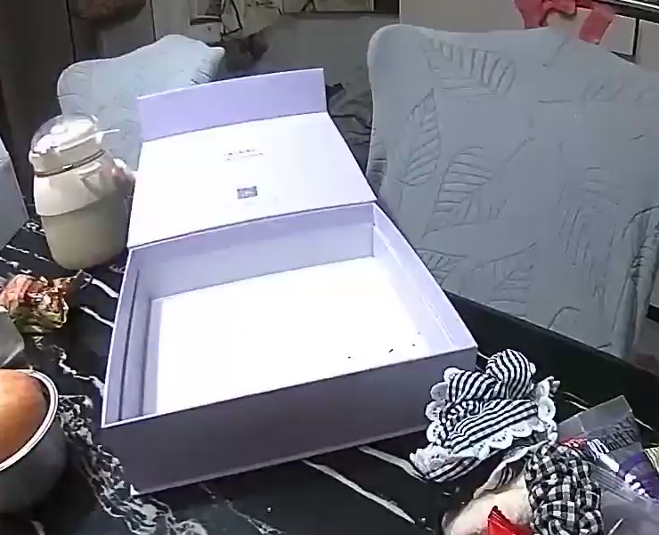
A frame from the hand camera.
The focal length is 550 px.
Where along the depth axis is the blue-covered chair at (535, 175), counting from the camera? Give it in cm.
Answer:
62.1 centimetres
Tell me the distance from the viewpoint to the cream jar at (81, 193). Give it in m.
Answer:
0.512 metres
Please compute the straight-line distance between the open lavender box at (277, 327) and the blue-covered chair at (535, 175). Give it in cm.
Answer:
37.9 centimetres
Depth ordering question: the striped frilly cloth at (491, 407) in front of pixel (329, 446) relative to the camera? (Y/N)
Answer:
Y
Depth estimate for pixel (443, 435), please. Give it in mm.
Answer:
257 millimetres
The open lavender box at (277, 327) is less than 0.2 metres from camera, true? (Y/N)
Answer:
N
